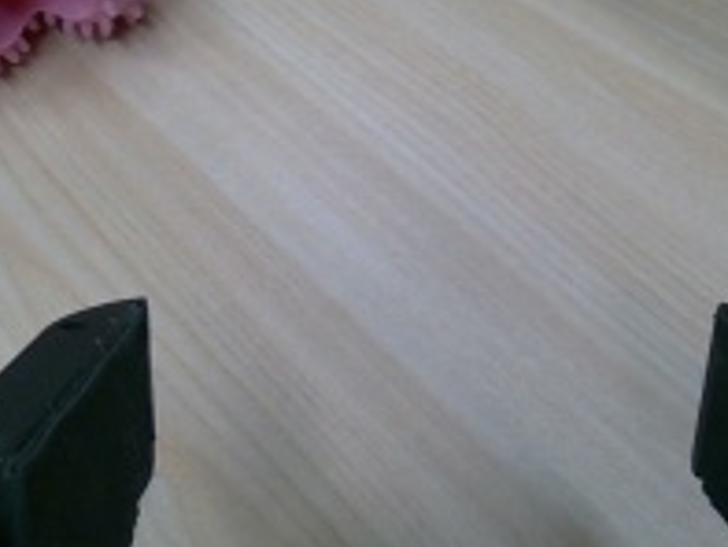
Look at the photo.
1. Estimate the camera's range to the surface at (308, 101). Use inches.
6.7
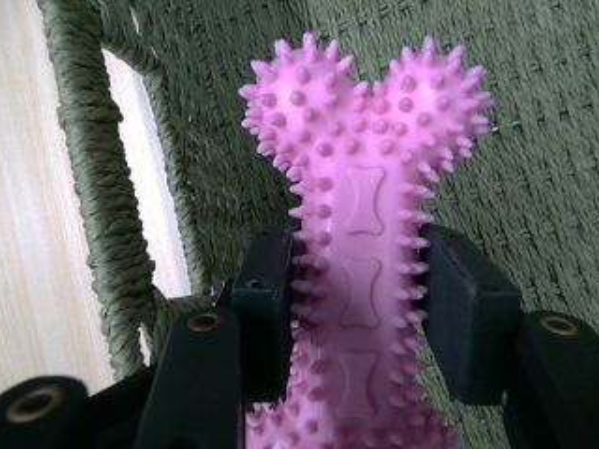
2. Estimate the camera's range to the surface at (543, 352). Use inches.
2.2
